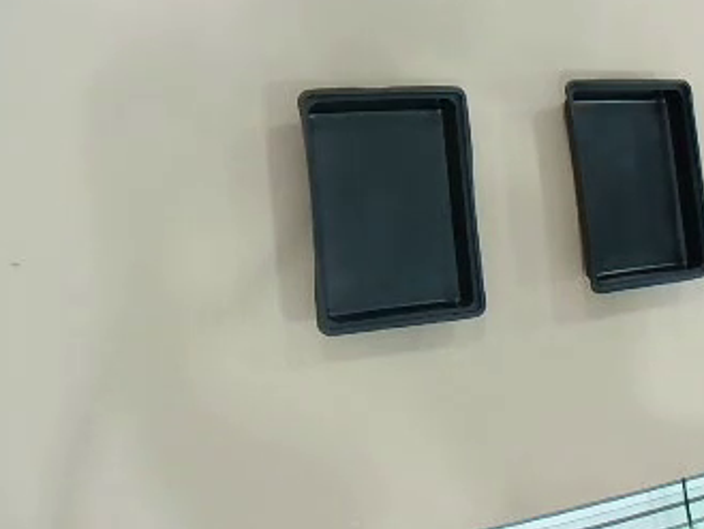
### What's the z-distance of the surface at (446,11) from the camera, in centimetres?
The range from the camera to the surface at (446,11) is 64.7cm.

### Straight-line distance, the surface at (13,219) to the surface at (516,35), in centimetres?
The surface at (13,219) and the surface at (516,35) are 45.4cm apart.

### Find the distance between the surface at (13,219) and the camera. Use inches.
The range from the camera to the surface at (13,219) is 22.4in.

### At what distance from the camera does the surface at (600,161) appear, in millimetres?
The camera is separated from the surface at (600,161) by 676mm.

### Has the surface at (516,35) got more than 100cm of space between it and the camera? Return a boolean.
False

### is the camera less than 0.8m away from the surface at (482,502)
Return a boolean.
True

